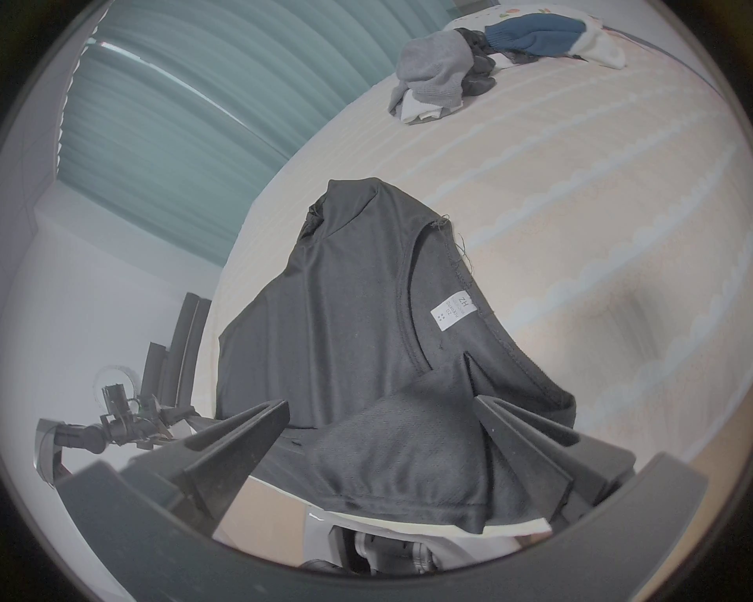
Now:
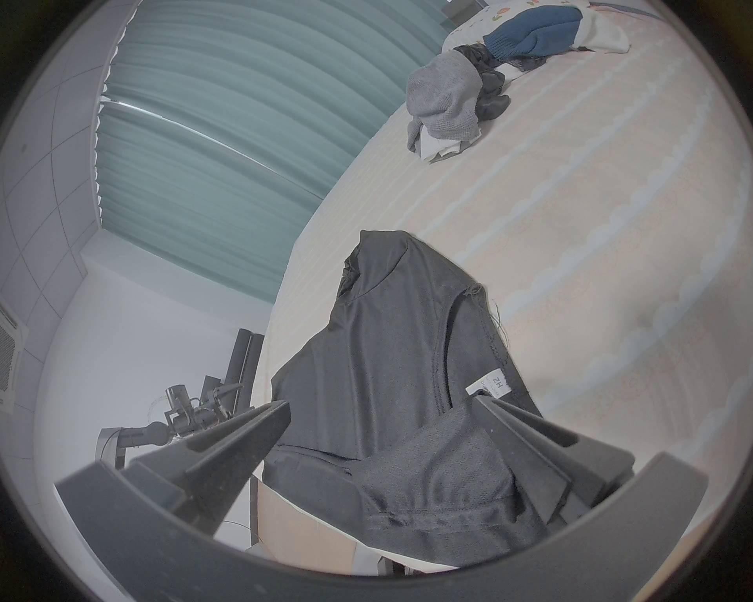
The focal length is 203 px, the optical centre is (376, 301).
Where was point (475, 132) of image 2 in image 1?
[458, 102]
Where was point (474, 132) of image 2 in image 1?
[456, 101]
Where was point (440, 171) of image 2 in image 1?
[417, 132]
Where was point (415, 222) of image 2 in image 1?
[387, 172]
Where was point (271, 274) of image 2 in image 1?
[224, 236]
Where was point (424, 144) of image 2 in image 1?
[406, 106]
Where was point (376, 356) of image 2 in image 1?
[336, 292]
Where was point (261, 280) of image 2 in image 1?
[213, 238]
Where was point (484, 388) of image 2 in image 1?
[450, 308]
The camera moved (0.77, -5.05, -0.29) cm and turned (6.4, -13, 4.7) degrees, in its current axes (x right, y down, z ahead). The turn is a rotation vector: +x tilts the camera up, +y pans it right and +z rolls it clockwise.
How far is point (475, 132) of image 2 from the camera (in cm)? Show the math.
In image 1: (458, 102)
Lens distortion: too large to triangulate
Depth ≈ 23.2 cm
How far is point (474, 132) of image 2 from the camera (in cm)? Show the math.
In image 1: (456, 101)
Lens distortion: too large to triangulate
Depth ≈ 23.2 cm
